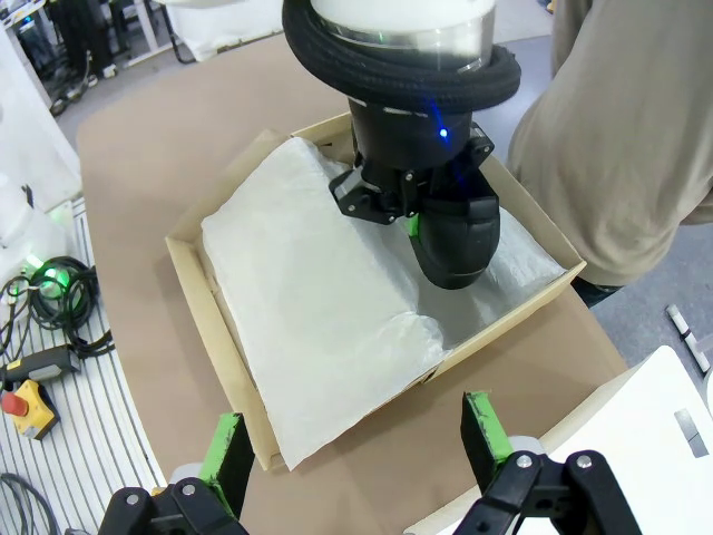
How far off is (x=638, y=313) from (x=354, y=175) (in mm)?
1639

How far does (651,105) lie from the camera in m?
0.381

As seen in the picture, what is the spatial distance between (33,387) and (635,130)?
1.014 m

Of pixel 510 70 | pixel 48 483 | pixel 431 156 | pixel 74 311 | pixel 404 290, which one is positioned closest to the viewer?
pixel 510 70

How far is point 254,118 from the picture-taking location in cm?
67.0

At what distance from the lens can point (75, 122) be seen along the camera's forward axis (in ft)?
6.763

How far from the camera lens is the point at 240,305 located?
48.3cm

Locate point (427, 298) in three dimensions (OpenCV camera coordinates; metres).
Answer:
(0.084, 0.027, 0.479)

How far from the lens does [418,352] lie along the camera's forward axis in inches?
14.30

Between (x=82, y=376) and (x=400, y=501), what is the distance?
22.48 inches

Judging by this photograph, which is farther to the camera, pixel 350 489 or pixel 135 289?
pixel 135 289

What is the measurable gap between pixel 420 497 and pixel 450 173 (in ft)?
1.134

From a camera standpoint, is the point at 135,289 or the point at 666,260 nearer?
the point at 135,289

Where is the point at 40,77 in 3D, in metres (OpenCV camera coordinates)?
(-2.542, -1.588, 2.239)

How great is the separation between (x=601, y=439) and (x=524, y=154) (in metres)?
0.502

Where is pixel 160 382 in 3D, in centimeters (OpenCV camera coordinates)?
(-24.9, 13.7, 46.0)

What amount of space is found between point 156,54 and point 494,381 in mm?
3088

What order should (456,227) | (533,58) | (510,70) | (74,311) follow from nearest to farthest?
(510,70) → (456,227) → (74,311) → (533,58)

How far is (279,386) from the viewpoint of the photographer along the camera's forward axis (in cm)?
43.4

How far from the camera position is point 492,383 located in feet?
1.525

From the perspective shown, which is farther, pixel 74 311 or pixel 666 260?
pixel 666 260

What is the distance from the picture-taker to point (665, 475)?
33.4 cm

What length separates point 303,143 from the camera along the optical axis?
1.566ft
